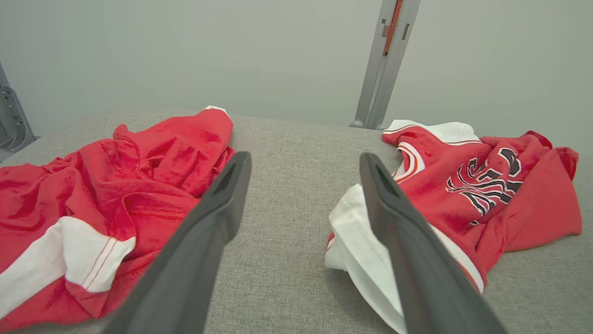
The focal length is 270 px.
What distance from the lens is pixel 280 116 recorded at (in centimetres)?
74.8

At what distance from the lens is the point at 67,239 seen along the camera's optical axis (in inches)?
6.86

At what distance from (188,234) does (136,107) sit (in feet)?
2.678

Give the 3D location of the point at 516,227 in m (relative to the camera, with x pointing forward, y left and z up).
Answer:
(0.248, -0.202, -0.056)

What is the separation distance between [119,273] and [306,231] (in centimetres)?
14.3

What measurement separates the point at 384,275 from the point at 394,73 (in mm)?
613

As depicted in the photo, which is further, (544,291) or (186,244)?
(544,291)

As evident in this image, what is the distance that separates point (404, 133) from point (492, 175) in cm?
11.8

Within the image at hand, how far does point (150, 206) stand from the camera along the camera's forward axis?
0.220 metres

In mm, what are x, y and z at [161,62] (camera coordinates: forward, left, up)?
(668, 345, 266)

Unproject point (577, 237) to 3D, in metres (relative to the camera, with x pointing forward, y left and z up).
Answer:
(0.273, -0.292, -0.074)

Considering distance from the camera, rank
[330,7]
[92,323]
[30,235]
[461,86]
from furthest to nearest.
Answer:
[461,86] → [330,7] → [30,235] → [92,323]

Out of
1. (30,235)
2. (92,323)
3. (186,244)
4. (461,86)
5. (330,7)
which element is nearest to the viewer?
(186,244)

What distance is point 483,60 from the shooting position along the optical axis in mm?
635

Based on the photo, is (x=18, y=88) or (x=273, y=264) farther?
(x=18, y=88)

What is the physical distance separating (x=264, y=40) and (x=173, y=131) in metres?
0.407

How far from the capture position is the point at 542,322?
0.664ft

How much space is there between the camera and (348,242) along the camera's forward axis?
0.563ft

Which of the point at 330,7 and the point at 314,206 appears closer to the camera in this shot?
the point at 314,206

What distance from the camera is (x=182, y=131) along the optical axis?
323 millimetres

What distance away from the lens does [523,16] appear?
57.4 cm

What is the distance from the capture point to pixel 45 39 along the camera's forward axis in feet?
2.081

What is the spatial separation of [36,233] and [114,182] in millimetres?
72
